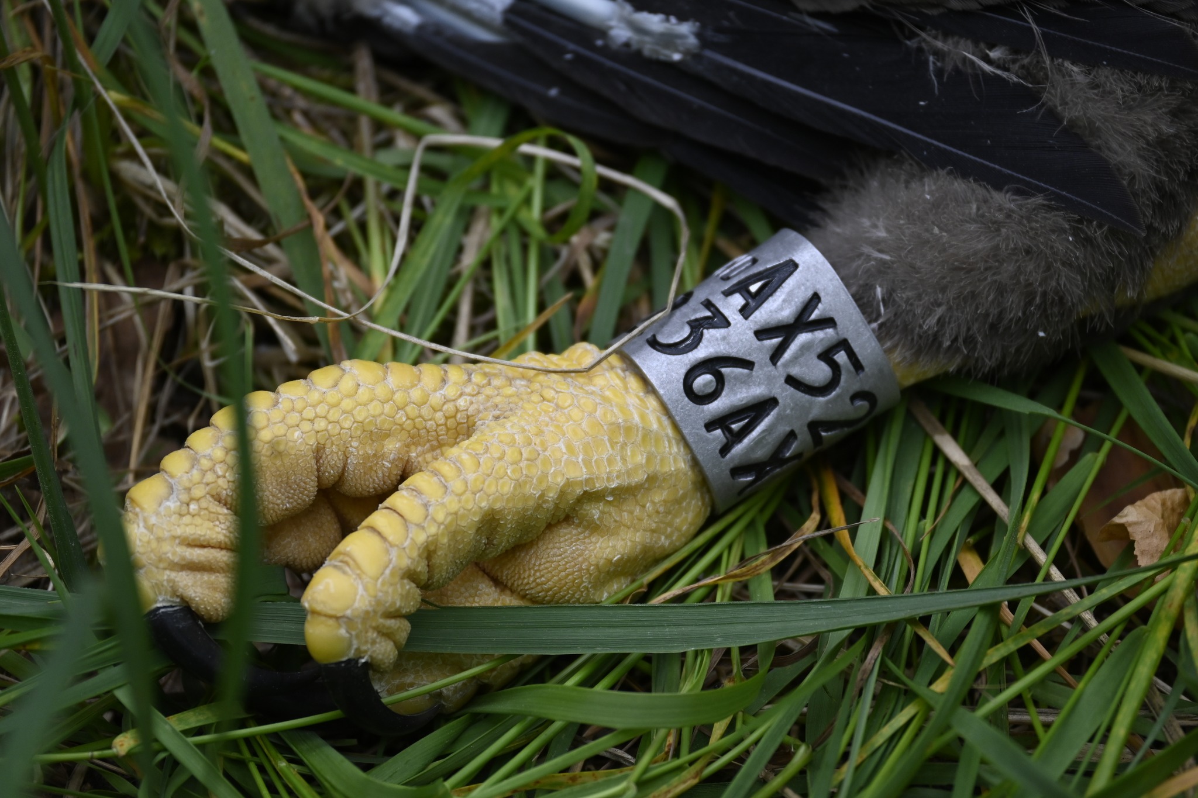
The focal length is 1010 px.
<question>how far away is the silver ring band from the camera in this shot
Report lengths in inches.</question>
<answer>around 6.2 inches</answer>
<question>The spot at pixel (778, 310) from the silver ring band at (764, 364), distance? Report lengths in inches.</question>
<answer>around 0.4 inches</answer>
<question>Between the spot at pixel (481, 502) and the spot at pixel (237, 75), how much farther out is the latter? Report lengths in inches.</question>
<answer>around 2.0 inches</answer>
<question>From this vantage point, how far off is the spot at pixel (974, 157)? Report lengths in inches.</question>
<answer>around 6.2 inches</answer>
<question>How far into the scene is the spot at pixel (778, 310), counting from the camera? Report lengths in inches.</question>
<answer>around 6.3 inches</answer>
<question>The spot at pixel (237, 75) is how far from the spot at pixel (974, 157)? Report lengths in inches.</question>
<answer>around 5.3 inches</answer>
